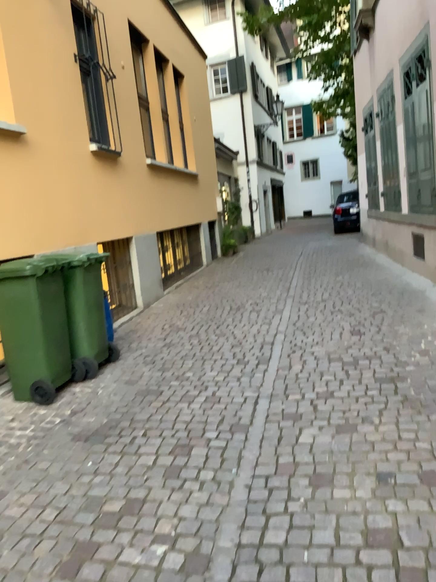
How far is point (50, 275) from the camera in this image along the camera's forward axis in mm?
3590

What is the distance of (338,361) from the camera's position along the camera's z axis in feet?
12.8

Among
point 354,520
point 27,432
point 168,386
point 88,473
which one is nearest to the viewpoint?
point 354,520

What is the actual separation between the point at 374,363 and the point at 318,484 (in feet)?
5.39

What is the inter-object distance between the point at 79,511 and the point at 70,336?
1.82 m

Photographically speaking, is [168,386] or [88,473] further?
[168,386]

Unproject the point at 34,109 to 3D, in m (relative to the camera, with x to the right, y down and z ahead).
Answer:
(-1.69, -1.62, 4.47)

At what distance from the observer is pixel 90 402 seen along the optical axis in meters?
3.50

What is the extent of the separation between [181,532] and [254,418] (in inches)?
43.0

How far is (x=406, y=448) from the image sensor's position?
8.07ft

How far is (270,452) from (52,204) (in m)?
3.13

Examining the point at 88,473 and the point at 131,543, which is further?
the point at 88,473

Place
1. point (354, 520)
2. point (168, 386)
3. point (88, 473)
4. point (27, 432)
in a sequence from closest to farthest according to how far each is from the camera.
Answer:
point (354, 520) → point (88, 473) → point (27, 432) → point (168, 386)

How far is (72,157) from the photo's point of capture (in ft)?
16.3

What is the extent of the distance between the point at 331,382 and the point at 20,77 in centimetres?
371

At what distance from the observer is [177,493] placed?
2.34 m

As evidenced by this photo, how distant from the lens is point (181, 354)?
177 inches

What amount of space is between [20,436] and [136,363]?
4.65 feet

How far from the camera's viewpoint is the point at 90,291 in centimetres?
409

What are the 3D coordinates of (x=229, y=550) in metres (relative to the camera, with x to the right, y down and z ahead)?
(0.05, 1.06, 1.93)

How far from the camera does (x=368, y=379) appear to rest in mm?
3412

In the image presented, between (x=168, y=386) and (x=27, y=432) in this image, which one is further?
(x=168, y=386)

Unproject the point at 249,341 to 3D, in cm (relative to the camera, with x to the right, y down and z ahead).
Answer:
(32, 55, 475)
